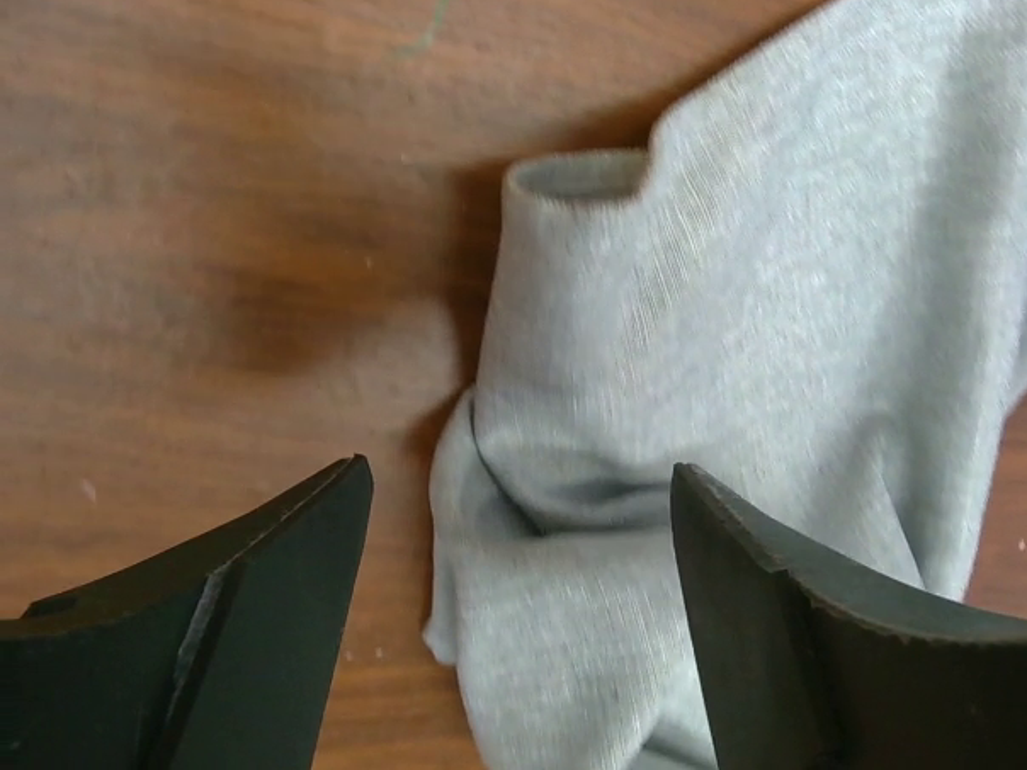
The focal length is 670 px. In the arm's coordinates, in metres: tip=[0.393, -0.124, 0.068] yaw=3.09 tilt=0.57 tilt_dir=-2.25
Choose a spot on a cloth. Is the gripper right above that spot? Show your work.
Cloth: pixel (806, 298)
Going straight down, the gripper lands at: (459, 384)
Gap right in the picture ≈ 0.124 m
Gap up in the picture ≈ 0.014 m
Picture right, in the arm's axes = (cos(yaw), sin(yaw)) = (cos(3.09), sin(3.09)) = (-0.999, 0.052)
Picture up, in the arm's axes = (-sin(yaw), cos(yaw)) = (-0.052, -0.999)
Move = gap right × picture right + gap up × picture up = 0.124 × (-0.999, 0.052) + 0.014 × (-0.052, -0.999) = (-0.125, -0.008) m
Goal = tip + move = (0.393, -0.124) + (-0.125, -0.008) = (0.268, -0.132) m
Distance to move = √((-0.125)² + (-0.008)²) = 0.125 m
Lined up (within 0.02 m)? 0.125 ≥ 0.02, so no
